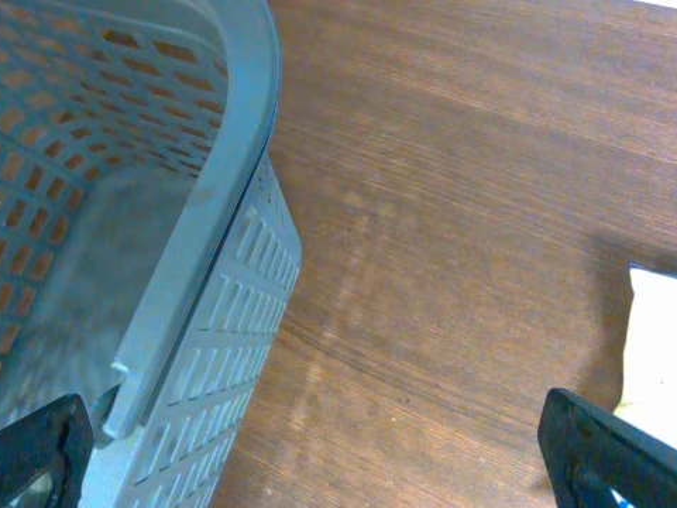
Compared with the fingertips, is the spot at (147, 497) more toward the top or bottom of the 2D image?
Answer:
The spot at (147, 497) is nearer the bottom of the 2D image than the fingertips.
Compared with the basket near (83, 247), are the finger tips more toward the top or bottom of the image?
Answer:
The finger tips are nearer the bottom of the image than the basket near (83, 247).
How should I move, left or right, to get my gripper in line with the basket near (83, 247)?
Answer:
That's left.
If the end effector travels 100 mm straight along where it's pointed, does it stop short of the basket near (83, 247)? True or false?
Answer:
true
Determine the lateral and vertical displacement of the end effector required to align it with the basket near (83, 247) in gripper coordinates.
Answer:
Go 227 mm to the left and 115 mm down.
